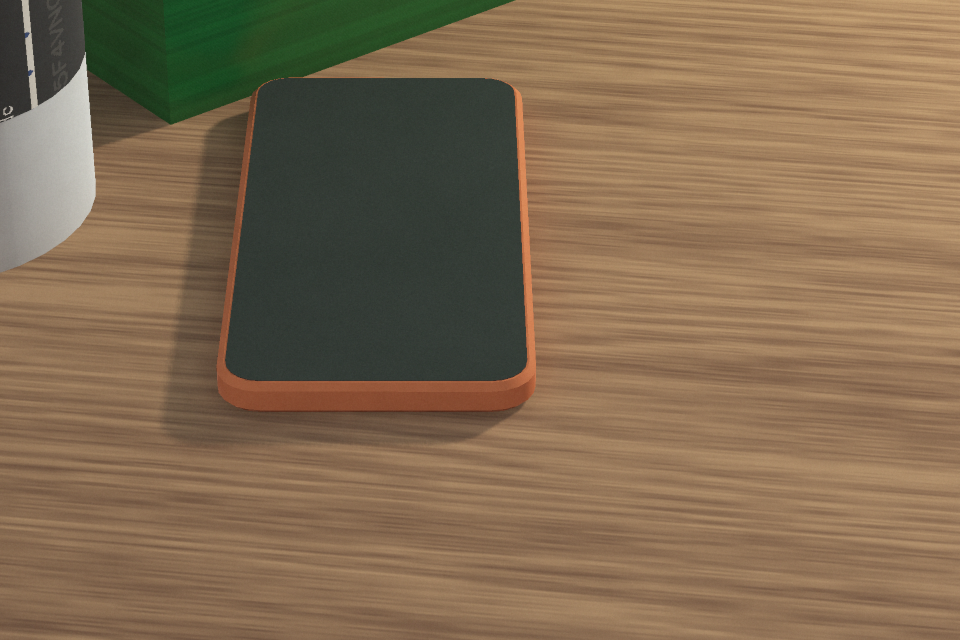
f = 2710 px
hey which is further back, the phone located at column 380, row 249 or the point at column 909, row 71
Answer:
point at column 909, row 71
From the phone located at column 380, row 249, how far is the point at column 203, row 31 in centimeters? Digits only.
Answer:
9.9
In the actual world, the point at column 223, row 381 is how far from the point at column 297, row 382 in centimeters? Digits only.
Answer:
1.7
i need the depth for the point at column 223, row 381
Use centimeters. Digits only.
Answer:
60.5
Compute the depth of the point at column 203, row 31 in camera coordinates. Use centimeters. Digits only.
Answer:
71.3
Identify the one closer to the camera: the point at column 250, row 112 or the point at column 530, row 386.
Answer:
point at column 530, row 386
